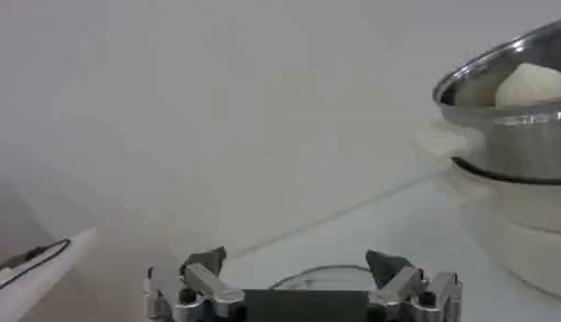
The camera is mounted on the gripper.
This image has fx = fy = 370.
1. Answer this for the image: the point at (211,152) closer to the camera than the steamer at (547,139)?
a) Yes
b) No
b
2. Estimate the camera's range to the point at (528,64).
a) 43.8 cm
b) 17.9 cm
c) 28.0 cm
a
3. What's the range from the camera to the point at (504,290)?
a) 41.2 cm
b) 80.2 cm
a
4. Which is farther away in this picture, the point at (80,299) or the point at (305,113)?
a) the point at (305,113)
b) the point at (80,299)
b
5. Which has the larger depth value, the point at (472,277) or the point at (318,264)?
a) the point at (472,277)
b) the point at (318,264)
b
6. Report the point-to-point distance between the point at (528,64) and the point at (305,113).
a) 35.0 cm
b) 61.8 cm
c) 108.8 cm
d) 19.9 cm
a
